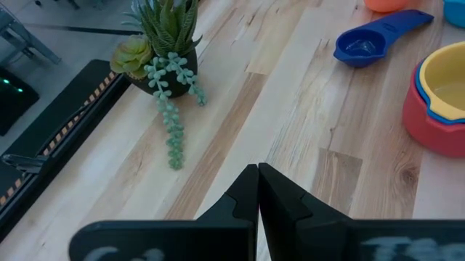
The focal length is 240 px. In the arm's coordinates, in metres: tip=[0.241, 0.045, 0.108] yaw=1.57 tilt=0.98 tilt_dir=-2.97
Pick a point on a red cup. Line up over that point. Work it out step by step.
Red cup: pixel (429, 127)
Going straight down, the gripper lands at: (282, 232)
Gap right in the image: about 0.123 m
Gap up in the image: about 0.059 m
Image right, in the arm's axes = (cos(yaw), sin(yaw)) = (cos(1.57), sin(1.57)) = (0.001, 1.000)
Image up, in the arm's axes = (-sin(yaw), cos(yaw)) = (-1.000, 0.001)
Move = gap right * image right + gap up * image up = 0.123 * (0.001, 1.000) + 0.059 * (-1.000, 0.001) = (-0.059, 0.123) m
New position = tip + move = (0.241, 0.045) + (-0.059, 0.123) = (0.182, 0.168) m
Length of the move = sqrt((-0.059)^2 + 0.123^2) = 0.136 m
Lined up already (within 0.02 m)? 0.136 >= 0.02, so no
